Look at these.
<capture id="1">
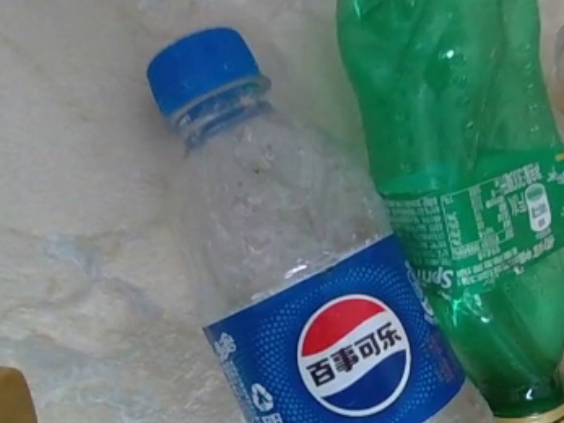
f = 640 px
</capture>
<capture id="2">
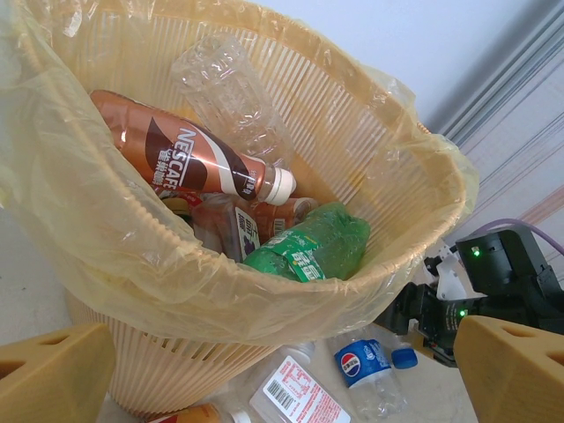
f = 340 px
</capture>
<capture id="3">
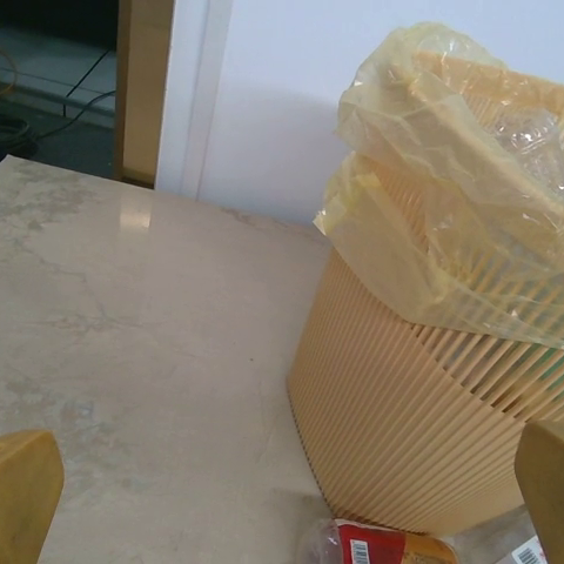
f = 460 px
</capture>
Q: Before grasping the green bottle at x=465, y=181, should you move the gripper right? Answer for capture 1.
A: Yes
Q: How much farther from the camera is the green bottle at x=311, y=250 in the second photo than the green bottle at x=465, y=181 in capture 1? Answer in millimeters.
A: 63 mm
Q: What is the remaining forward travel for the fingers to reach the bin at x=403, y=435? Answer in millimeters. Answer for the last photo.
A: 136 mm
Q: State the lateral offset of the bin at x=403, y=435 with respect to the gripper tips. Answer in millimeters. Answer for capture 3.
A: Right 72 mm
